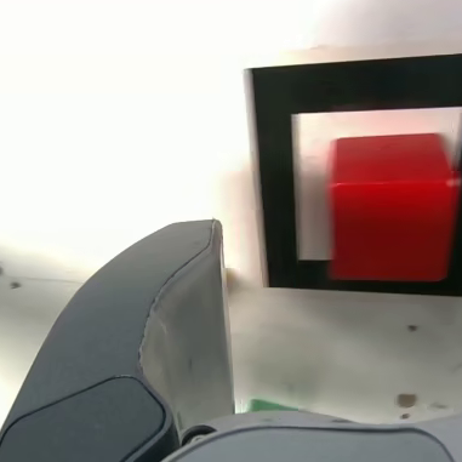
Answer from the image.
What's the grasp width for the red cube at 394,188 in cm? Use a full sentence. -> The breadth of the red cube at 394,188 is about 4.0 centimetres.
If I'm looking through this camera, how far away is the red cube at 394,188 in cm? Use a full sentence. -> Along the camera's viewing axis, the red cube at 394,188 is 15.4 centimetres out.
